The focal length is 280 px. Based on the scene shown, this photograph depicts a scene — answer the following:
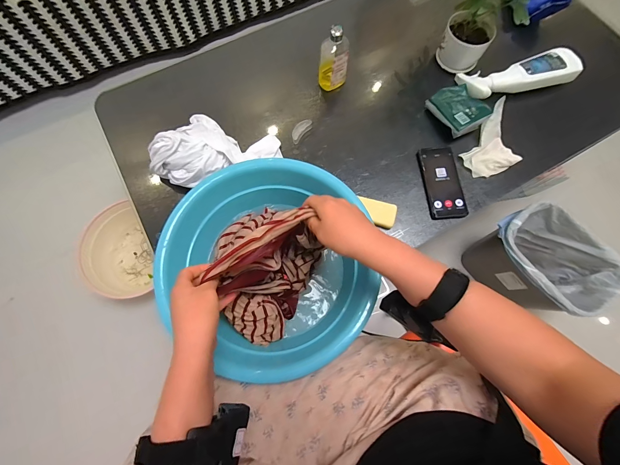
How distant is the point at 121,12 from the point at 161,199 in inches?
35.91

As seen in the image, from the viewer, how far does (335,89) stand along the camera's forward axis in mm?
701

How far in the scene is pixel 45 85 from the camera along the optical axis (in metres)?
1.133

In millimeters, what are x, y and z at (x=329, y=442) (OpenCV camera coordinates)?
(27, 280, 379)

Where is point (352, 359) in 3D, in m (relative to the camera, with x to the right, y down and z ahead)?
(0.066, 0.197, 0.441)

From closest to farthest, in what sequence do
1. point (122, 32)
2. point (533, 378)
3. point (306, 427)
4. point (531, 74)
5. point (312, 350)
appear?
point (533, 378), point (306, 427), point (312, 350), point (531, 74), point (122, 32)

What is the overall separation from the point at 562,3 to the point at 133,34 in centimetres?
138.1

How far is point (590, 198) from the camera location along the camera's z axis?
1.378 meters

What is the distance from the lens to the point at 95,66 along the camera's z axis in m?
1.182

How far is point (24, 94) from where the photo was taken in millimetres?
1131

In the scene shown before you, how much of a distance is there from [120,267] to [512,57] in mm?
1424

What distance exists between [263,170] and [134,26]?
107.2 centimetres

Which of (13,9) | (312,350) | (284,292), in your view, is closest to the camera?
(312,350)

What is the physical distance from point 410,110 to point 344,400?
24.44 inches

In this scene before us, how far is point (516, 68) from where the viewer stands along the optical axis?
0.653 metres

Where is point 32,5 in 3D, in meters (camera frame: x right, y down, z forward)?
(-0.879, -0.720, 0.901)

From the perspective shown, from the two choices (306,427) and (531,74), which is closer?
(306,427)

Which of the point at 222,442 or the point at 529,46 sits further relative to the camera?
the point at 529,46

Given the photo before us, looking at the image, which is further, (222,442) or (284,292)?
(284,292)

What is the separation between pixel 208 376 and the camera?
292 mm

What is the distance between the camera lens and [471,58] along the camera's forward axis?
0.682 metres

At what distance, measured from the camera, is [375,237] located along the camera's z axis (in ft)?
1.100

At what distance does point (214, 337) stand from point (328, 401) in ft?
0.631
